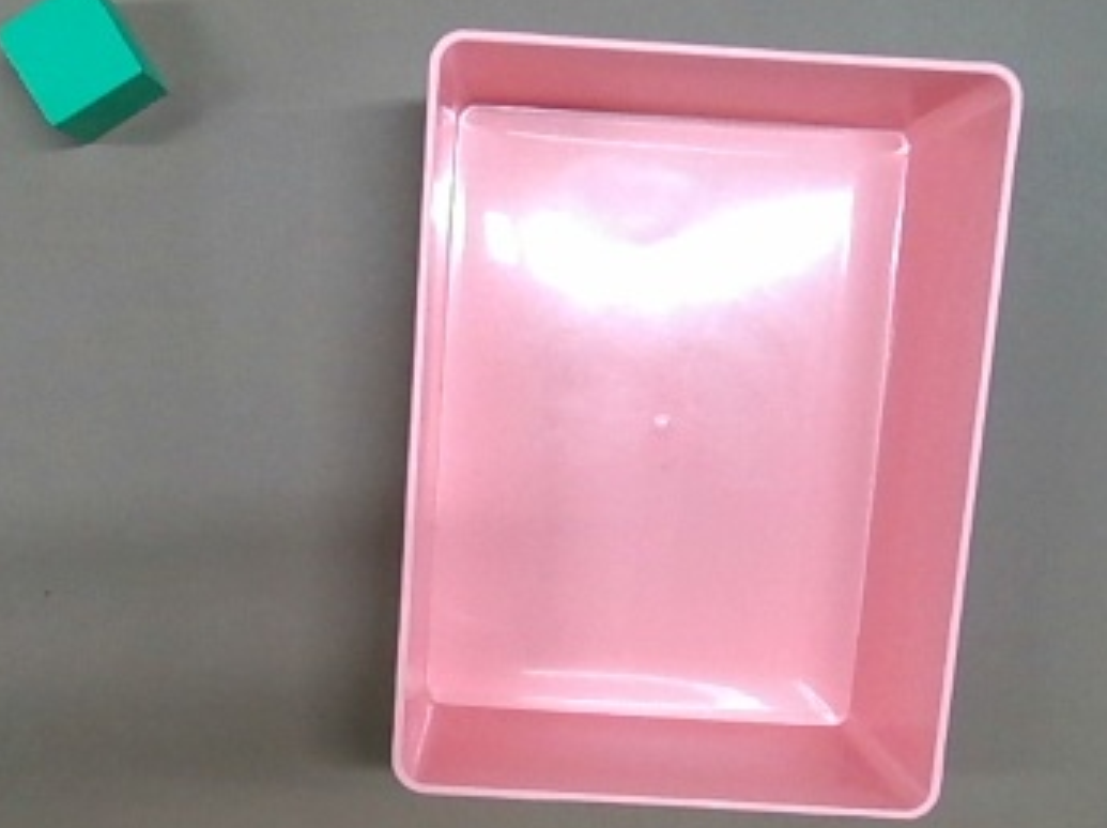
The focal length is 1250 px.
[request] To bring the pink tray at pixel <707, 264> to the green cube at pixel <75, 52>, should the robot move it toward the left or the right side of the image?
[reply] Left.
[request] width of the green cube at pixel <75, 52> less than 90 millimetres?
[reply] Yes.
[request] When the pink tray at pixel <707, 264> is moved to the green cube at pixel <75, 52>, is the motion up or down in the image?
[reply] Up.
